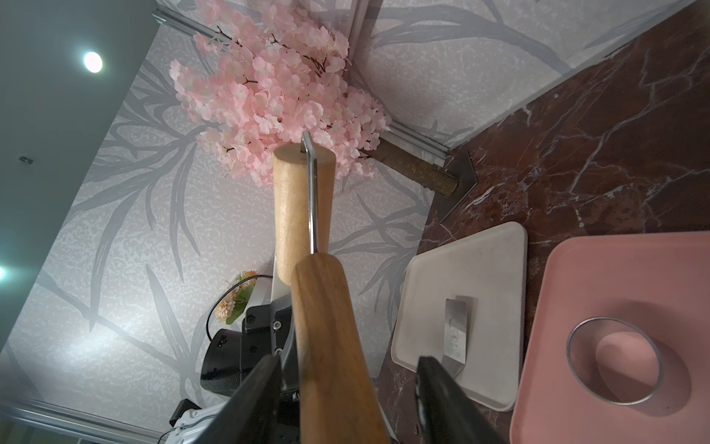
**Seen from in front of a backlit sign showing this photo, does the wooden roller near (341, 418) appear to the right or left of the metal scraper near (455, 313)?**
Left.

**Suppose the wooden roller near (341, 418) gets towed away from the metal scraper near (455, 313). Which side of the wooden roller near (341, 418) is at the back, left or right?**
Right.

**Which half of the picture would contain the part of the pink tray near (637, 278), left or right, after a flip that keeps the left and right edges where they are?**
Right.

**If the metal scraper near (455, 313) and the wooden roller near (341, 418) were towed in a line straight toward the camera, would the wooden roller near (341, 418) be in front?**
Yes.

